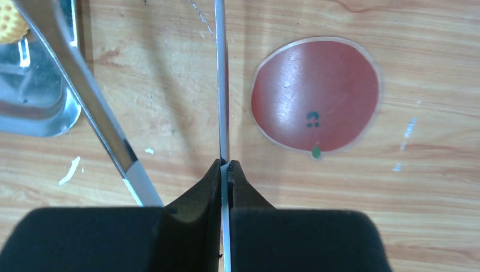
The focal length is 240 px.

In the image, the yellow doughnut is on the left.
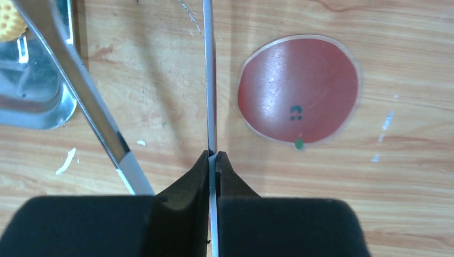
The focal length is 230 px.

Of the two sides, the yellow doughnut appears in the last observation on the left.
